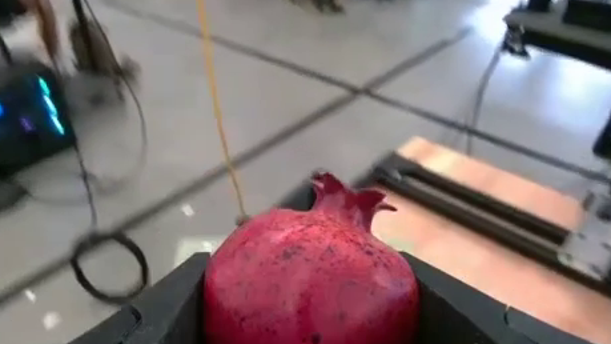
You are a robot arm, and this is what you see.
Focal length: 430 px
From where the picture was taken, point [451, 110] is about 2.9 meters away.
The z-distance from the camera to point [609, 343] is 0.5 meters.
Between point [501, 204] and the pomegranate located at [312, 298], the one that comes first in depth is the pomegranate located at [312, 298].
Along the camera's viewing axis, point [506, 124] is 2.7 meters out.
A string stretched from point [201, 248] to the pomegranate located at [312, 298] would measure 0.4 meters.
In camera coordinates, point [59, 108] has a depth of 2.2 meters.
